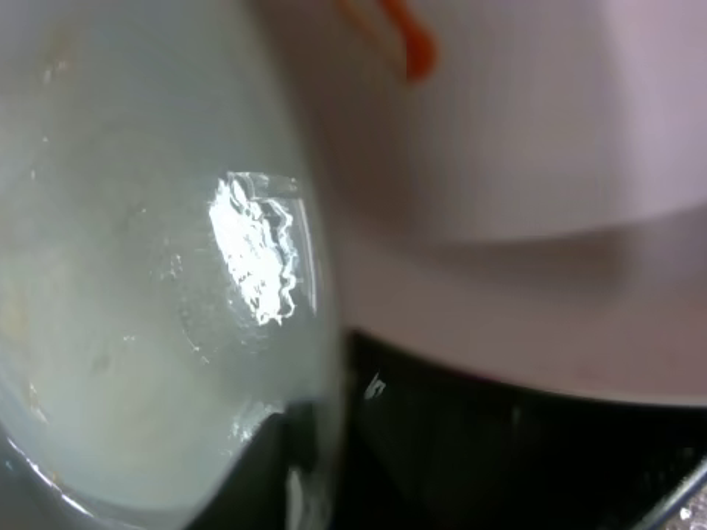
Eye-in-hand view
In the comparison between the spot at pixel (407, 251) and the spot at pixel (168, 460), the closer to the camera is the spot at pixel (407, 251).
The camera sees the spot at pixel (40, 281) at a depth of 120 mm.
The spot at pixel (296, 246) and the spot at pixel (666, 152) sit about 71 mm from each other.
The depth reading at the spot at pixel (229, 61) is 96 mm.
